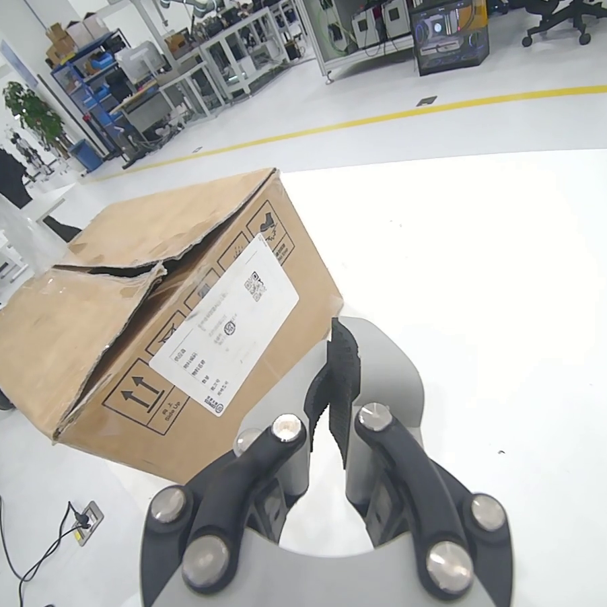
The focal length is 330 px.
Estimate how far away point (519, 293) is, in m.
0.293
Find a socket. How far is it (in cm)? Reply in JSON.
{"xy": [91, 511], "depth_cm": 111.8}
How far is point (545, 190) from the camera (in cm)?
35.5
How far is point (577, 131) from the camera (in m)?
1.346
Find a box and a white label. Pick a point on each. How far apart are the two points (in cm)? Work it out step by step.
Box: at (70, 348), depth ~ 20.1 cm
White label: at (210, 354), depth ~ 23.4 cm
Difference in the image plane ~ 7.9 cm
Depth difference = 23.4 - 20.1 = 3.3 cm
Total distance = sqrt(difference in the image plane**2 + depth difference**2) = sqrt(7.9**2 + 3.3**2) = 8.6 cm
